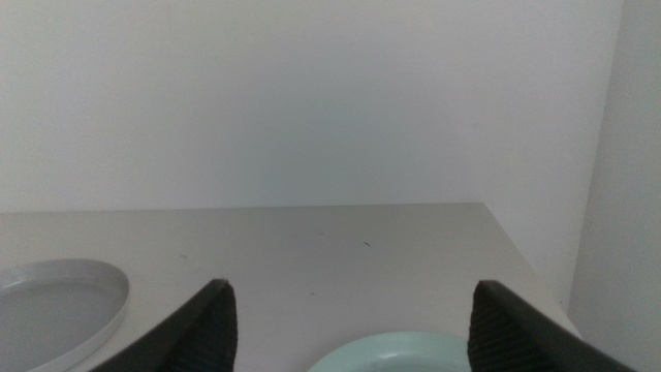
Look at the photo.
Looking through the camera, the surface at (318,176) is about 660 mm away.
The 3D distance between the surface at (60,173) and the surface at (433,300) comes to 545 mm.
The range from the camera to the surface at (433,300) is 454 mm.
The distance from the camera to the surface at (507,260) comes out to 521 mm.
Relative to the camera, the surface at (60,173) sits at a depth of 669 mm.
In this image, the depth of the surface at (492,206) is roughly 672 mm.
